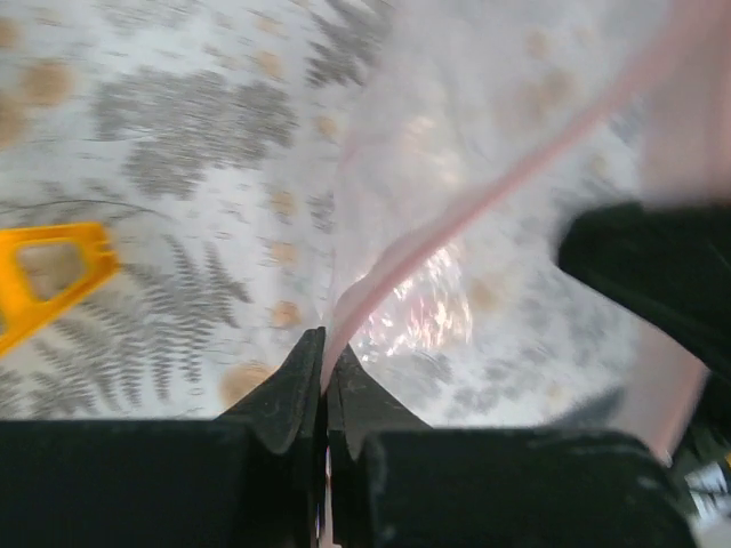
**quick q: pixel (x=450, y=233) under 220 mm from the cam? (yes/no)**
no

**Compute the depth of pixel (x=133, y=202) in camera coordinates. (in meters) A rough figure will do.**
Maybe 0.31 m.

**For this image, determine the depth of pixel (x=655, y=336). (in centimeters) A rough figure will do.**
Its depth is about 42 cm.

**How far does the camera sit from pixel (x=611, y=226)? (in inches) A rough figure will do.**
I'd estimate 4 in.

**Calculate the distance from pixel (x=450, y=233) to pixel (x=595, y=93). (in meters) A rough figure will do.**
About 0.17 m apart.

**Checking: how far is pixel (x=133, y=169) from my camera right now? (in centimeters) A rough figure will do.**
31 cm, roughly.

